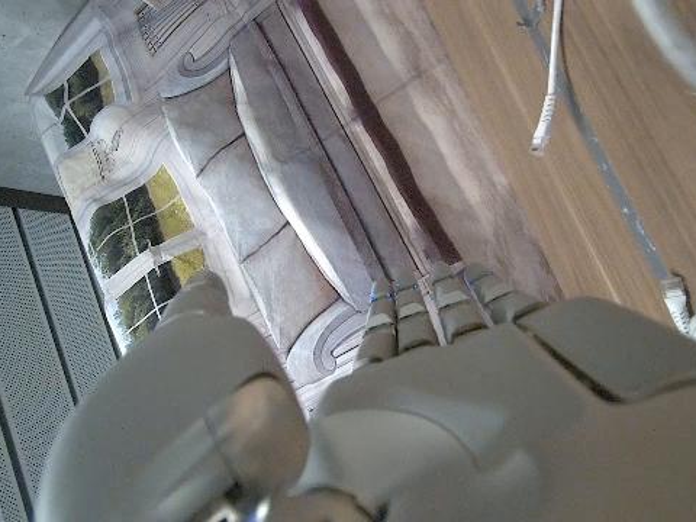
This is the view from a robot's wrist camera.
Input: Where in the image do you see a plug, and how far from the camera (in metres)?
Output: 544,134, 0.264 m
Input: Has the point at 367,93 got more than 1 m of space between it and the camera?
Output: No
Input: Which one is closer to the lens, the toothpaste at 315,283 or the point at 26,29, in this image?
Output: Not in the image
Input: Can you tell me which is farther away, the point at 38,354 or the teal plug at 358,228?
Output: No teal plug in this image
